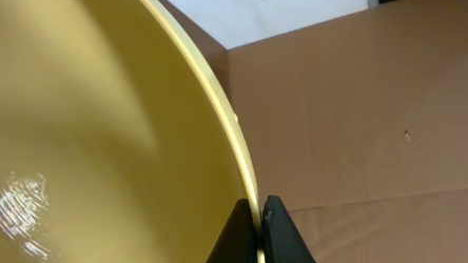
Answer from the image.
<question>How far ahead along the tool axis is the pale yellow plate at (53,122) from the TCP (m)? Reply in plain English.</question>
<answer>Depth-wise, along the approach, the pale yellow plate at (53,122) lies in front of the fingers by 0.048 metres.</answer>
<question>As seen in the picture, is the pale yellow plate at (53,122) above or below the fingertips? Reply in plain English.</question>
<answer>In the picture, the pale yellow plate at (53,122) is above the fingertips.</answer>
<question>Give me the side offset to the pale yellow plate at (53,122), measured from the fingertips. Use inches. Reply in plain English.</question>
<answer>The TCP must translate sideways to align with the pale yellow plate at (53,122), by 3.1 inches left.</answer>
